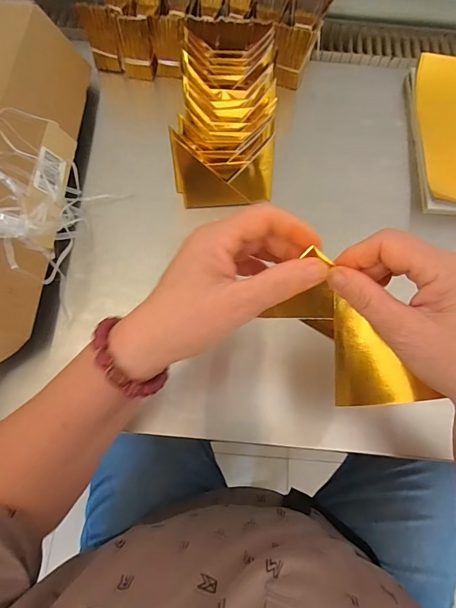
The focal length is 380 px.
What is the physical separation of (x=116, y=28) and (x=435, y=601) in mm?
751

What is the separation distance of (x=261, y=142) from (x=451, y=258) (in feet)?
0.806

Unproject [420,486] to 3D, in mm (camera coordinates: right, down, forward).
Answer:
(228, 215, 449)

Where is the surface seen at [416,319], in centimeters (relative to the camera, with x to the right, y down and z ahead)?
(11.1, 0.9, 22.4)

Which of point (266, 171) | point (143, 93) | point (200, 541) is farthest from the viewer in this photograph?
point (143, 93)

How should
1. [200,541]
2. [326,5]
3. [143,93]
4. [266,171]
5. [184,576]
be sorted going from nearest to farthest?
[184,576]
[200,541]
[266,171]
[326,5]
[143,93]

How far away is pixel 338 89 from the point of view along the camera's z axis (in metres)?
0.503

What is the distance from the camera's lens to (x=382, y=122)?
0.489 metres

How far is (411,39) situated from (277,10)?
0.709 feet

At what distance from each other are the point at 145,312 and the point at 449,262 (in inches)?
7.12

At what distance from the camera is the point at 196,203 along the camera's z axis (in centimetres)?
42.3

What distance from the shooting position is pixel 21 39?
38.6 centimetres

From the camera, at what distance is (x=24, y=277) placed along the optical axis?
351 millimetres

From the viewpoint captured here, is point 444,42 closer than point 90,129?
No

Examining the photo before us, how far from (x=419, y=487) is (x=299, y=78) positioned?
1.740ft

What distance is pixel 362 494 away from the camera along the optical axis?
0.478 meters

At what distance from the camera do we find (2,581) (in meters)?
0.210

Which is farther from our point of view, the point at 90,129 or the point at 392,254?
the point at 90,129

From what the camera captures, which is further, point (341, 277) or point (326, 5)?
point (326, 5)

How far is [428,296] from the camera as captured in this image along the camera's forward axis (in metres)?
0.225

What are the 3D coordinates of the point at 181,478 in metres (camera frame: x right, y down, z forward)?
(-0.058, 0.217, 0.475)

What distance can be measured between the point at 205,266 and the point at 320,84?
1.324 feet

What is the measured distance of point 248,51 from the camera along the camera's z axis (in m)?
0.444
